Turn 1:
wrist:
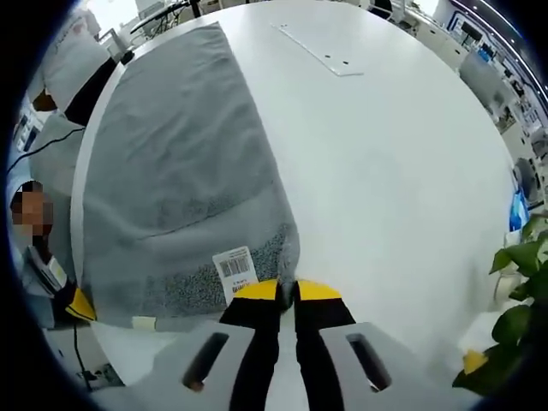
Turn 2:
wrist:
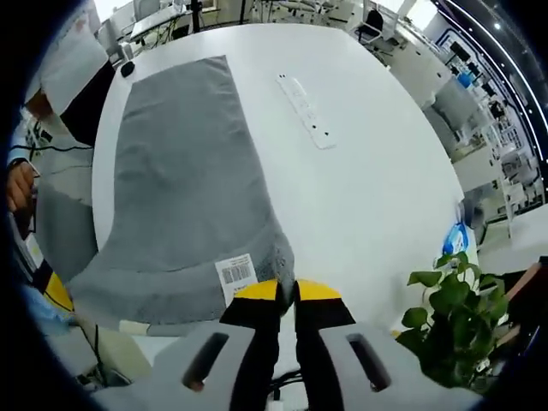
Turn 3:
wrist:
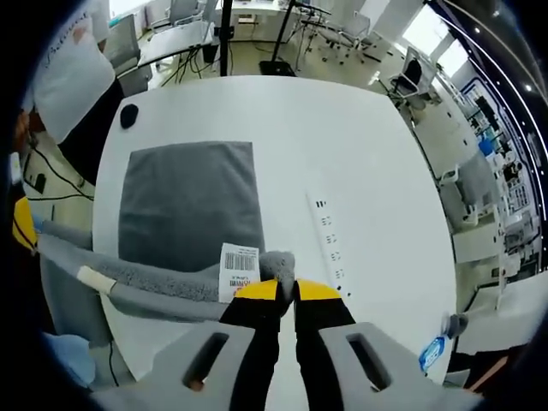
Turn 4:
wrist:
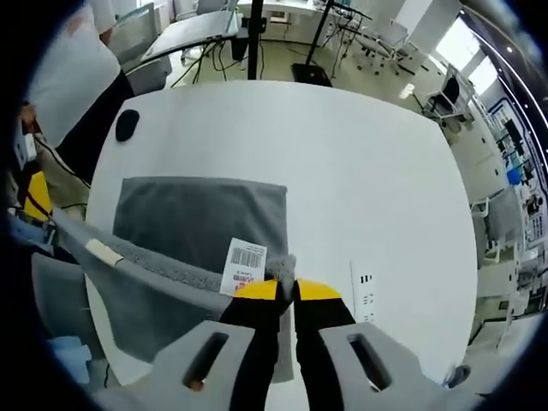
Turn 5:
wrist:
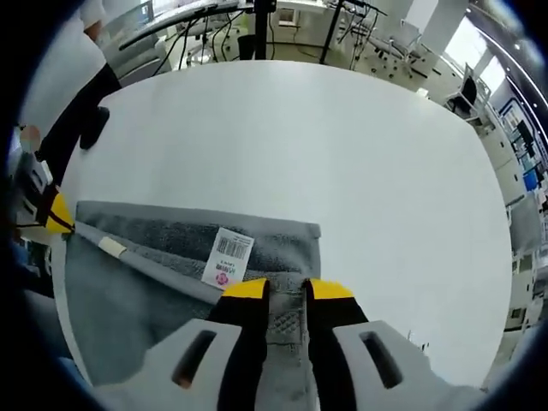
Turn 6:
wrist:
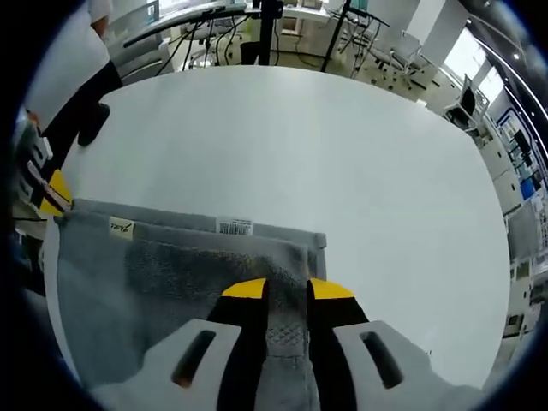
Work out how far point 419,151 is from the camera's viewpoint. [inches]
9.1 inches.

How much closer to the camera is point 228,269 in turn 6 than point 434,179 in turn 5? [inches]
2.9 inches.

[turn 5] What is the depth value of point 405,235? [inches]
6.6 inches.

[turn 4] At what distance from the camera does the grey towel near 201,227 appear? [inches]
10.4 inches.

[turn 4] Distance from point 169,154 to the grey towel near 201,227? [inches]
6.5 inches.

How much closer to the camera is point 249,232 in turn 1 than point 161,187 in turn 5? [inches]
0.9 inches.

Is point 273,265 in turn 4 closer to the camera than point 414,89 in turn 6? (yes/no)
Yes.

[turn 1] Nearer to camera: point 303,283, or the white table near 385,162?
Point 303,283.

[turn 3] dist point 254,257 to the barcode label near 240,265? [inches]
0.6 inches.

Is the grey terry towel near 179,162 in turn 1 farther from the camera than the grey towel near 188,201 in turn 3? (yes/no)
No.

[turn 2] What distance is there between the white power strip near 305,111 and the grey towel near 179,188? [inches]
13.4 inches.

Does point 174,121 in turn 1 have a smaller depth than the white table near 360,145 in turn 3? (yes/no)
Yes.

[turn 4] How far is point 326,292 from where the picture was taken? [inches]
3.4 inches.

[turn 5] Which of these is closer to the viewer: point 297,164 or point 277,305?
Point 277,305.

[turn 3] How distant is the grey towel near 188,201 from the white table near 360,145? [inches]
19.8 inches.

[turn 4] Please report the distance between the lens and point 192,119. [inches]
12.9 inches.

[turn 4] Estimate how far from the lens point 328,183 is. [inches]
12.9 inches.

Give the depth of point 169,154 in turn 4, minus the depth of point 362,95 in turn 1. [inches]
3.6 inches.

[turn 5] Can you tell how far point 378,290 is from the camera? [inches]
5.7 inches.

